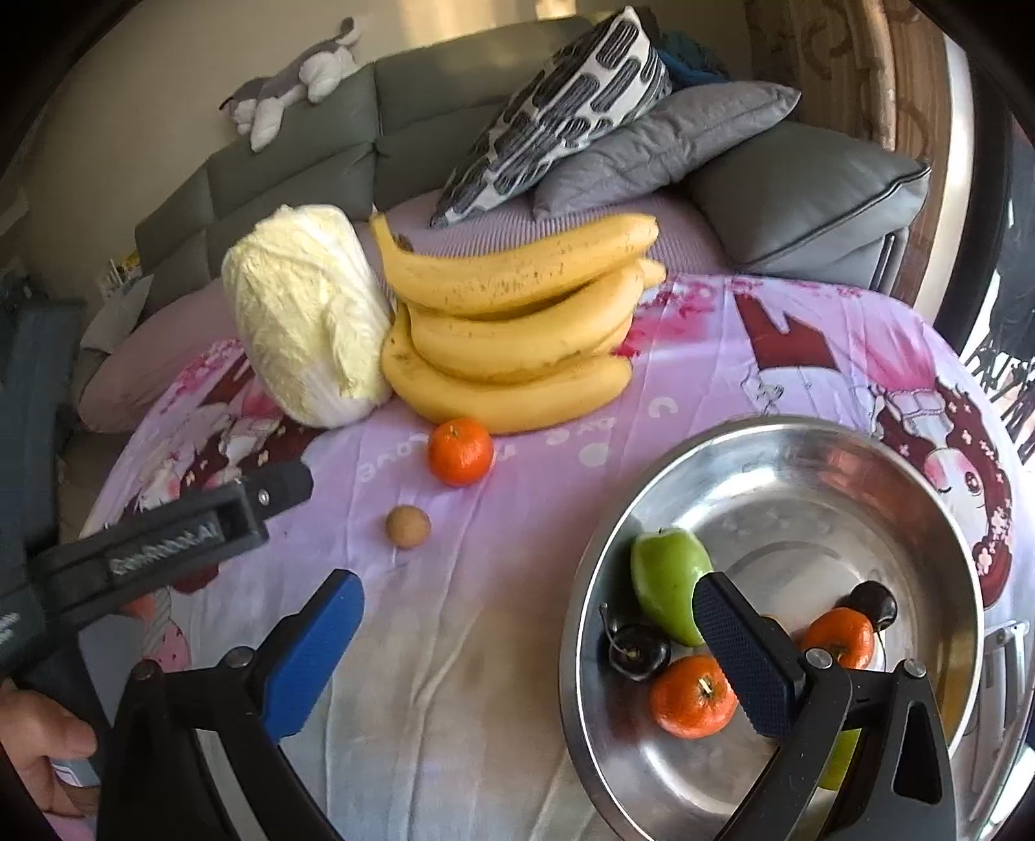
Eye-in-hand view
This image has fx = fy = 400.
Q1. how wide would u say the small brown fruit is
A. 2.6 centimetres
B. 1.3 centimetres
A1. A

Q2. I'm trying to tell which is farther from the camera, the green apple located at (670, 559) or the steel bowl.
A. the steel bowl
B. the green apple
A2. A

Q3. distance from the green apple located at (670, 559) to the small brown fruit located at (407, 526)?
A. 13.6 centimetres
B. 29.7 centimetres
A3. A

